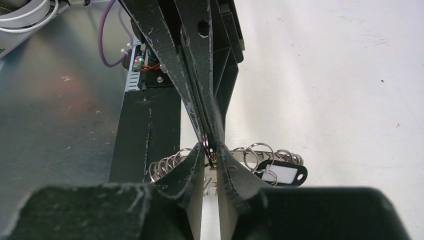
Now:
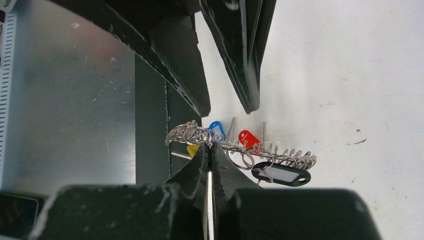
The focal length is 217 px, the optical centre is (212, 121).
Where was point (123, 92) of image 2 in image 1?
[102, 143]
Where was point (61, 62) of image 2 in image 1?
[40, 109]
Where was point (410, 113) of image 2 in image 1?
[358, 179]
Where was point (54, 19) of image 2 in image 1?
[45, 71]
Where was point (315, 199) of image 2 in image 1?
on the gripper
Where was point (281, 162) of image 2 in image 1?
moved
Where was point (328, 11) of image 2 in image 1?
[289, 95]
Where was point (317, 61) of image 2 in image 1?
[283, 131]
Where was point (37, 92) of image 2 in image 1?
[0, 135]
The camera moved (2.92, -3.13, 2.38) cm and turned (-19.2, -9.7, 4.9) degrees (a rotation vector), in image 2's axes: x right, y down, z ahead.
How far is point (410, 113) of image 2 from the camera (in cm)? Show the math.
Match in image 1: (358, 179)
Lens distortion: small
Corrected for the turn = (358, 179) rotated by (19.2, 9.7, -4.9) degrees = (416, 92)
Parallax in y = 92 - 113 = -21 px
Pixels from centre = 92 - 121 = -29 px
Depth = (focal length * move down - pixels from centre * move ahead) / parallax = (217 * (-3.13) - (-29) * 2.38) / (-21) = (-679.21 - (-69.02)) / (-21) = -610.19 / (-21) = 29.1 cm
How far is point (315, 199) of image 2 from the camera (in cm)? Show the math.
Match in image 1: it moves with the camera, so can't triangulate
Depth ≈ 3.2 cm
